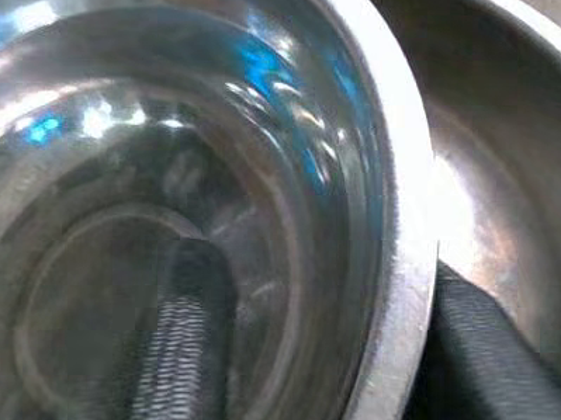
Would the bowl at (66, 177) be more than 24cm from the camera in this shot?
Nope.

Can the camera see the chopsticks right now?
Nope.

